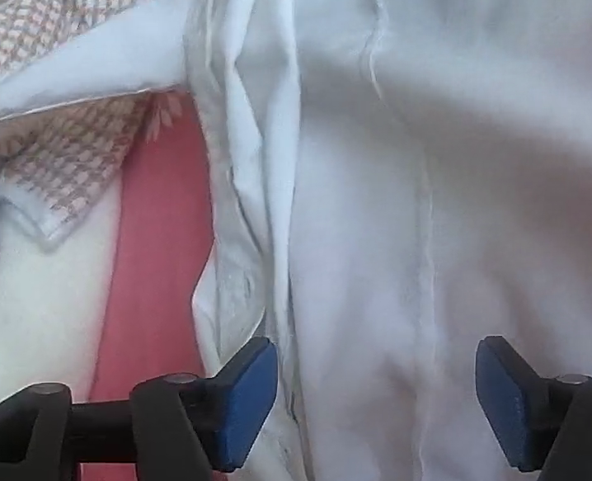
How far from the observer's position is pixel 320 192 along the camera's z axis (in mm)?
235

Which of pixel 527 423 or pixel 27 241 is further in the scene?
pixel 27 241

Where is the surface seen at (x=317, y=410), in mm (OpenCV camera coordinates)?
(7, 60, 210)

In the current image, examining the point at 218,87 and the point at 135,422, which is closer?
the point at 135,422

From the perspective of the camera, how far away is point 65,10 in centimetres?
43.6

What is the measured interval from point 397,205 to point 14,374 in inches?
11.04

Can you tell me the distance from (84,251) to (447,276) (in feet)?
0.907

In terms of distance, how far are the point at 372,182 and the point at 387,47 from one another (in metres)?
0.053

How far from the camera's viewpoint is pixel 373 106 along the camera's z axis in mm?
220

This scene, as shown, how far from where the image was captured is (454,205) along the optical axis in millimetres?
184

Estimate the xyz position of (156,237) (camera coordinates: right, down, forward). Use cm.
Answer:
(-8.3, -0.1, 35.5)

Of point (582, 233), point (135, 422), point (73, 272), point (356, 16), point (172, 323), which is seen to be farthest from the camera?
point (73, 272)

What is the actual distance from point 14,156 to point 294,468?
1.020 feet

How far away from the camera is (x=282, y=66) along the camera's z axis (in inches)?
9.87

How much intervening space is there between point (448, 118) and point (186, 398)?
0.132 meters

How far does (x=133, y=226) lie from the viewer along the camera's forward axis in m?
0.385

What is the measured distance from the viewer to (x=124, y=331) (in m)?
0.363

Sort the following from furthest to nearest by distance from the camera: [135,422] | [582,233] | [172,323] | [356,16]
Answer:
[172,323] → [356,16] → [582,233] → [135,422]

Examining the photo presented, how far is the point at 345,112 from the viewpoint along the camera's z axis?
232mm

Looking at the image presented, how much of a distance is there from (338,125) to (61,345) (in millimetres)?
240

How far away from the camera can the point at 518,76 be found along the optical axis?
17.4 cm

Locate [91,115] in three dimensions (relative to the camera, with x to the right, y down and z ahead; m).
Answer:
(-0.146, -0.085, 0.407)

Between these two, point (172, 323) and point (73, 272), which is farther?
point (73, 272)
